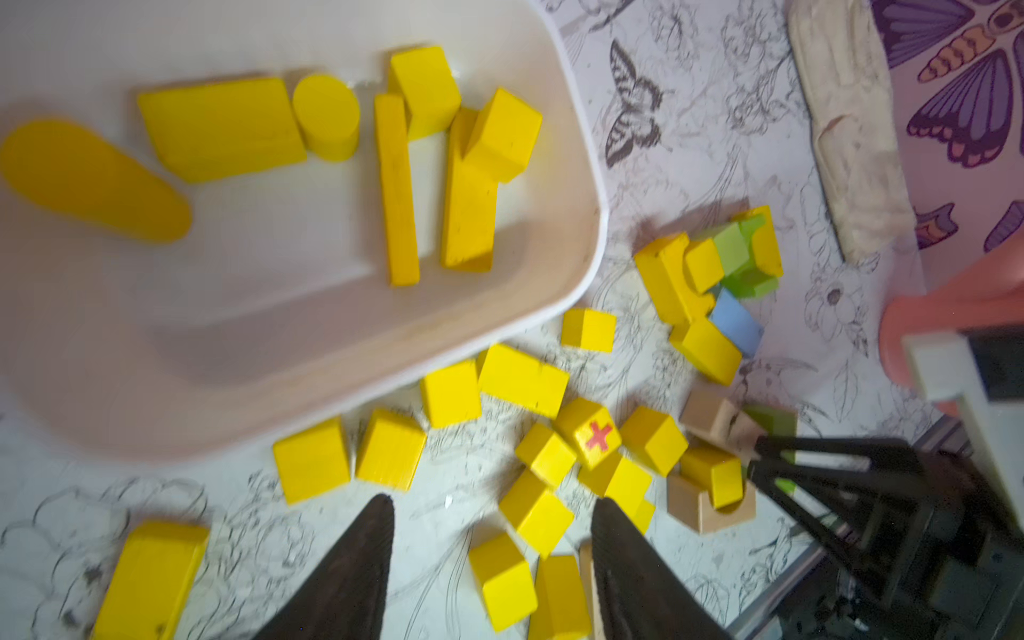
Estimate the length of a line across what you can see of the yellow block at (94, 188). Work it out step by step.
Actual size ≈ 2.7 cm
Edges: (83, 220), (110, 145)
Apparent size = sqrt((110 - 83)^2 + (220 - 145)^2) = 80 px
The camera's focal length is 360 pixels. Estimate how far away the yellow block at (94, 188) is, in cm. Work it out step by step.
Distance = focal length * actual size / apparent size = 360 * 2.7 / 80 = 12.2 cm
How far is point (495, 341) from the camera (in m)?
0.164
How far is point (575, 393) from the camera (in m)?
0.255
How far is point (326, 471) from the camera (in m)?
0.175
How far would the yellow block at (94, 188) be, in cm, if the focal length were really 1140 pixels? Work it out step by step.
Distance = focal length * actual size / apparent size = 1140 * 2.7 / 80 = 38.5 cm
